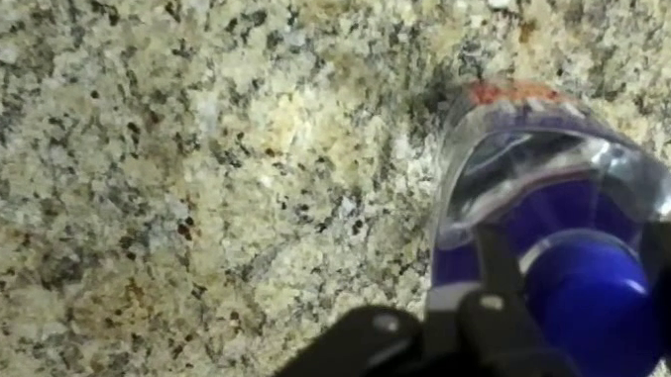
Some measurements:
> Please determine how far apart the spot at pixel x=52, y=116 and the blue cap at x=590, y=313 are.
Approximately 261 mm.
> how much behind the spot at pixel x=486, y=319 is the spot at pixel x=145, y=27
Estimated 199 mm.
> For my depth test, please say which of the blue cap at x=590, y=313 and the spot at pixel x=161, y=283 is the farther object.
It's the spot at pixel x=161, y=283.
